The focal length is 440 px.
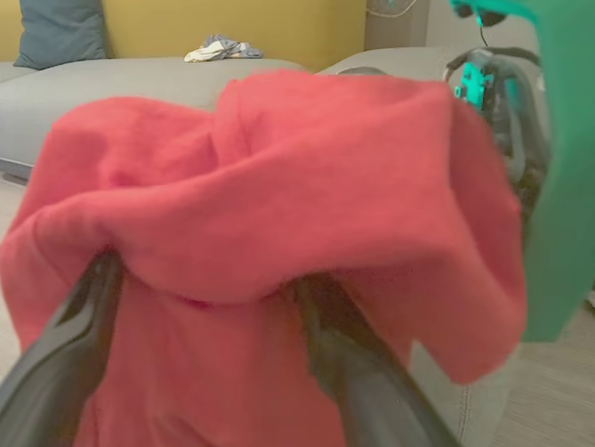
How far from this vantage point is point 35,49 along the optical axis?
66.19 inches

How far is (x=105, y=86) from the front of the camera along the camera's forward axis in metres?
1.196

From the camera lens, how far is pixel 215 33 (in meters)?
1.501

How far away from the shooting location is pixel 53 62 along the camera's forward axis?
5.493 feet

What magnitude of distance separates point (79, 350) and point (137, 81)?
1288 mm

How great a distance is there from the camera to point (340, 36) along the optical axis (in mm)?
1439

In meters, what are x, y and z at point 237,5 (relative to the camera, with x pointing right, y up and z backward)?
(-0.200, 0.729, -1.430)

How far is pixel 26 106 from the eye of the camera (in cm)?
128.3

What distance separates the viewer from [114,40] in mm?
1702

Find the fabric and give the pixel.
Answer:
(257, 189)

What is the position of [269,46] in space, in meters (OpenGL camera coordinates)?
(-0.091, 0.587, -1.443)

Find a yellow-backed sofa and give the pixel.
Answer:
[223, 2]

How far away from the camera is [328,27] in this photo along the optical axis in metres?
1.389
